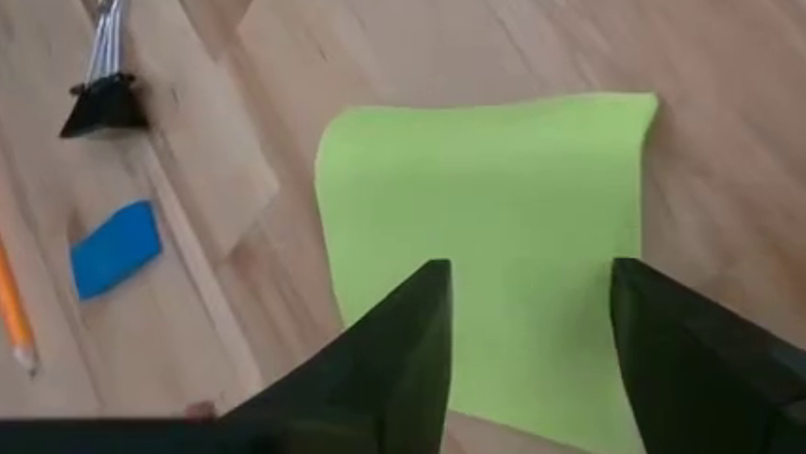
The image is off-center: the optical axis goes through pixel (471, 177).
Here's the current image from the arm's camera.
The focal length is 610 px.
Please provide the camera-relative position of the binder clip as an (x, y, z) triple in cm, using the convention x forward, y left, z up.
(20.8, 12.9, 2.4)

